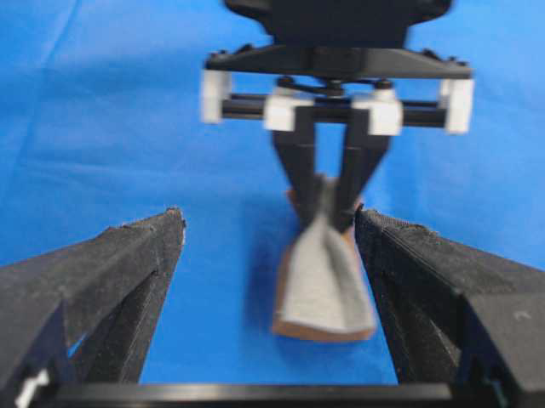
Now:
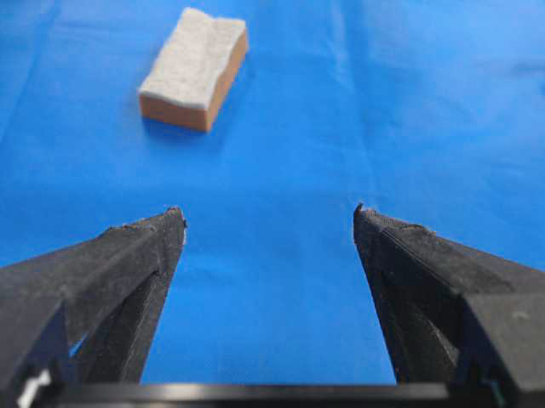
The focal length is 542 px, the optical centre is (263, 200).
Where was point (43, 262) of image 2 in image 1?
on the gripper
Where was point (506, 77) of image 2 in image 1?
out of view
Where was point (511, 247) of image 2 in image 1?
out of view
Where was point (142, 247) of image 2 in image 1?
on the gripper
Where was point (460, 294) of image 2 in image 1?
on the gripper
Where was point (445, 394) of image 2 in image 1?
on the gripper
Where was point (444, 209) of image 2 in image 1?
out of view
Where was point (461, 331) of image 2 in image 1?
on the gripper
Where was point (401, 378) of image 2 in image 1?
on the gripper
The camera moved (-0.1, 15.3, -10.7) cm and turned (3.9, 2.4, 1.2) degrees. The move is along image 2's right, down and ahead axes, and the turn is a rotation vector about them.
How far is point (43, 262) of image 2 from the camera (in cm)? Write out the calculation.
In image 1: it moves with the camera, so can't triangulate
Estimated depth ≈ 11.1 cm
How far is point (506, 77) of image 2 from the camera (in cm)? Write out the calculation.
In image 1: out of view, so can't triangulate
Estimated depth ≈ 48.3 cm
